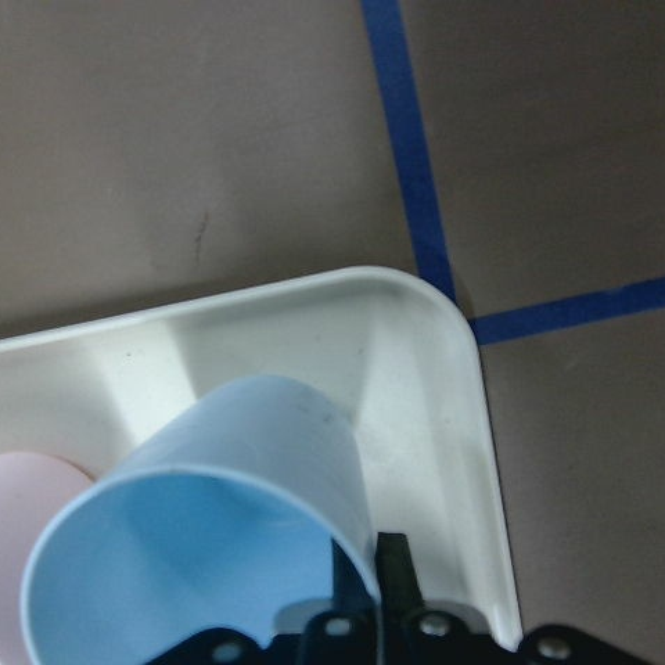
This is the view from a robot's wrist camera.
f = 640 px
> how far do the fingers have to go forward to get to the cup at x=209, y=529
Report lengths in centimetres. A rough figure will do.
Around 3 centimeters
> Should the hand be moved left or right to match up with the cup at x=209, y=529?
Left
